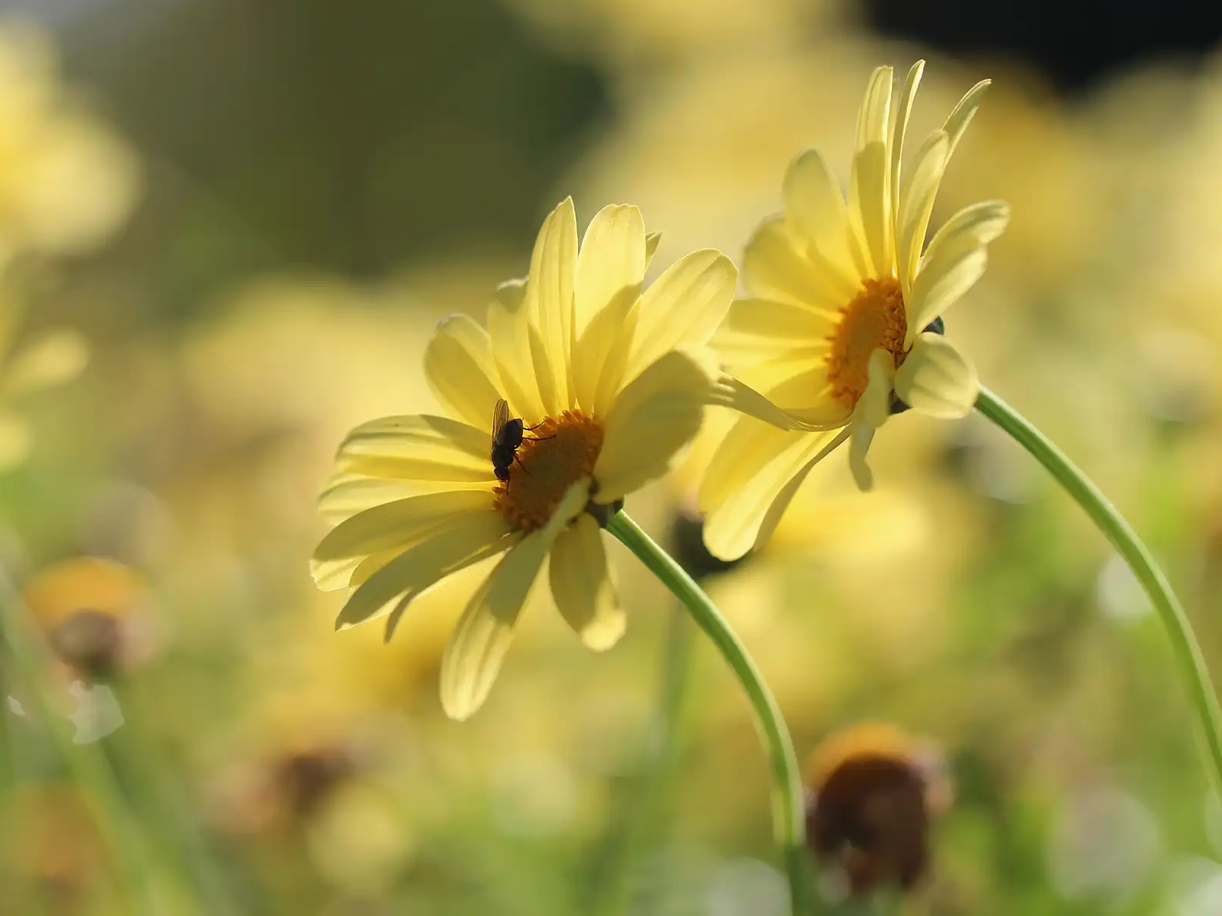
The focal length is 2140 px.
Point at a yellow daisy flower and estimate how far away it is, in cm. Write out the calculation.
Location: (556, 451)
Endpoints: (388, 632), (692, 253)
Apparent size = sqrt((692 - 388)^2 + (632 - 253)^2) = 486 px
True size ≈ 4.4 cm
Depth = focal length * true size / apparent size = 2140 * 4.4 / 486 = 19.4 cm
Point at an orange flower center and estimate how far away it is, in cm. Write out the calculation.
Location: (866, 336)
Endpoints: (838, 398), (894, 280)
Apparent size = sqrt((894 - 838)^2 + (398 - 280)^2) = 131 px
True size ≈ 1.2 cm
Depth = focal length * true size / apparent size = 2140 * 1.2 / 131 = 19.6 cm
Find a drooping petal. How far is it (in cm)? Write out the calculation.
Location: (497, 613)
Endpoints: (447, 714), (579, 480)
Apparent size = sqrt((579 - 447)^2 + (714 - 480)^2) = 269 px
True size ≈ 2.4 cm
Depth = focal length * true size / apparent size = 2140 * 2.4 / 269 = 19.1 cm
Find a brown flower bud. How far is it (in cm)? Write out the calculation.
Location: (875, 806)
Endpoints: (868, 893), (875, 723)
Apparent size = sqrt((875 - 868)^2 + (893 - 723)^2) = 170 px
True size ≈ 1.7 cm
Depth = focal length * true size / apparent size = 2140 * 1.7 / 170 = 21.4 cm
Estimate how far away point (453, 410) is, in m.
0.207
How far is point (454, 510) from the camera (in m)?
0.202
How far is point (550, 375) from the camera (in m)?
0.200
